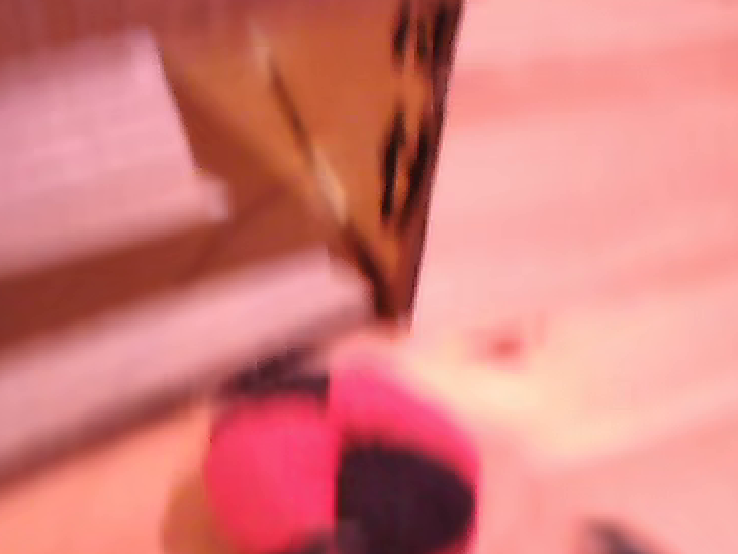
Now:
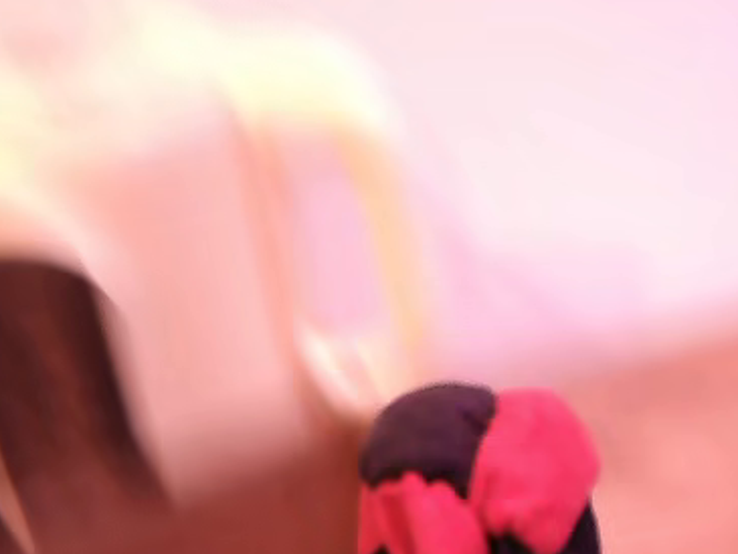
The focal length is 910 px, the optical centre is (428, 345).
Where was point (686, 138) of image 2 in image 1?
out of view
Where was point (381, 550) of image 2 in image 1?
on the gripper
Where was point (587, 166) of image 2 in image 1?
out of view
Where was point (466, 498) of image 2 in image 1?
moved
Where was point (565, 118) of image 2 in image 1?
out of view
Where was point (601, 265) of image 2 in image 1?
out of view
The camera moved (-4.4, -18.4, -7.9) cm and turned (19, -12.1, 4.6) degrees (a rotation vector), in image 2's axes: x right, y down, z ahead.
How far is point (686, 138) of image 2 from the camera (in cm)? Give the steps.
Match in image 1: out of view, so can't triangulate
Depth ≈ 51.9 cm
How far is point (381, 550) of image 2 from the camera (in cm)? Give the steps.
Match in image 1: it moves with the camera, so can't triangulate
Depth ≈ 11.7 cm
